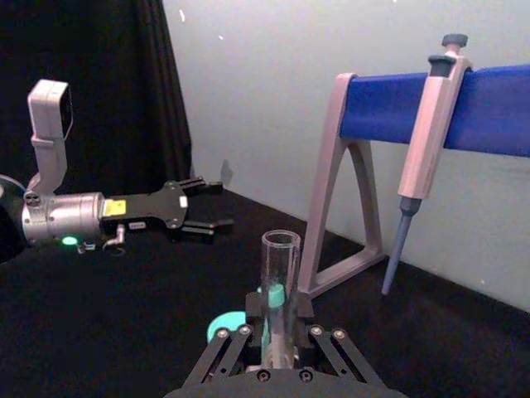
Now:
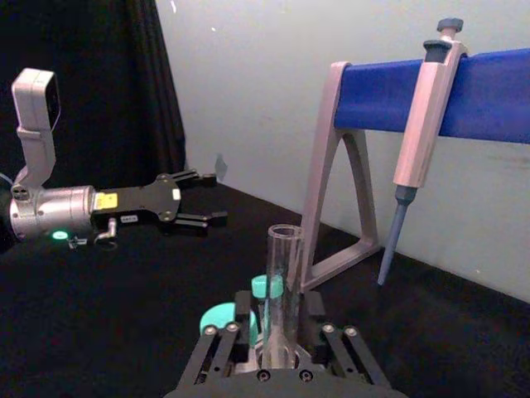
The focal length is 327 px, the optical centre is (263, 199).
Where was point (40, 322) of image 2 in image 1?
[49, 325]
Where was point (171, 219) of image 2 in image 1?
[178, 226]
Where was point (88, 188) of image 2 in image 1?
[97, 195]
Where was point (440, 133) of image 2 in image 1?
[444, 146]
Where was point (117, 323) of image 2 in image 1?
[123, 328]
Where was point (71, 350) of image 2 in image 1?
[79, 354]
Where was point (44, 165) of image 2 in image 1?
[56, 172]
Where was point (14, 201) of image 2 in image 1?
[26, 206]
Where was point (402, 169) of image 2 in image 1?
[407, 181]
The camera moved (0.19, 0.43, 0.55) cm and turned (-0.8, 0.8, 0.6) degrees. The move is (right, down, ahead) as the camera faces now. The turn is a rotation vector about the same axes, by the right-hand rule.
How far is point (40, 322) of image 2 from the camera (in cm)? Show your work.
In image 1: (49, 325)
Lens distortion: small
Without the rotation = (49, 325) rotated by (0.8, -0.8, -0.6) degrees = (45, 323)
Shift in x = 45 − 40 = 5 px, too small to triangulate
Estimated depth ≈ 39.6 cm
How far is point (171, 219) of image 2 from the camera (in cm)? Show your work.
In image 1: (178, 226)
Lens distortion: small
Without the rotation = (178, 226) rotated by (0.8, -0.8, -0.6) degrees = (173, 222)
Shift in y = 222 − 219 = 3 px, too small to triangulate
Estimated depth ≈ 36.4 cm
